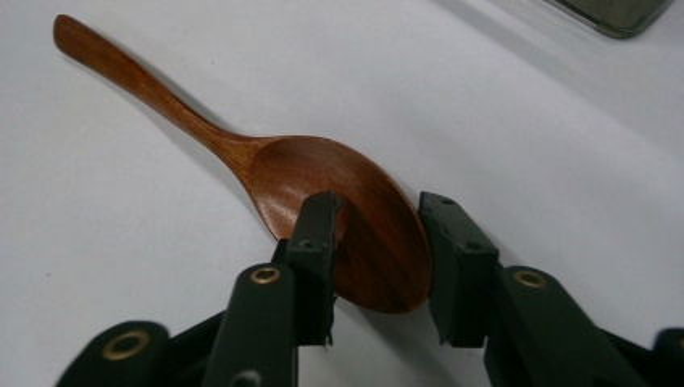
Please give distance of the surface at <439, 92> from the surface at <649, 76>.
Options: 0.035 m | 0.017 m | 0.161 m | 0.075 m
0.075 m
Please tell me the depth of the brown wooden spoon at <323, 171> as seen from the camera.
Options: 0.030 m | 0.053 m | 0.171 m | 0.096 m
0.096 m
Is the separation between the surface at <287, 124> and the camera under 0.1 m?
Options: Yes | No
No
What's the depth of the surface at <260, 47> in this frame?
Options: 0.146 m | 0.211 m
0.146 m
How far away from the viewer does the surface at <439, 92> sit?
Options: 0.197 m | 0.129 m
0.129 m
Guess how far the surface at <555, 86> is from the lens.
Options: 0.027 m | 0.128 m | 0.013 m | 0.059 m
0.128 m
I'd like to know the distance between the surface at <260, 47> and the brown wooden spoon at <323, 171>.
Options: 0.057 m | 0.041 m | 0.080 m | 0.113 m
0.080 m
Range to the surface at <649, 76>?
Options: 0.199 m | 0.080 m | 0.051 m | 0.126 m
0.126 m
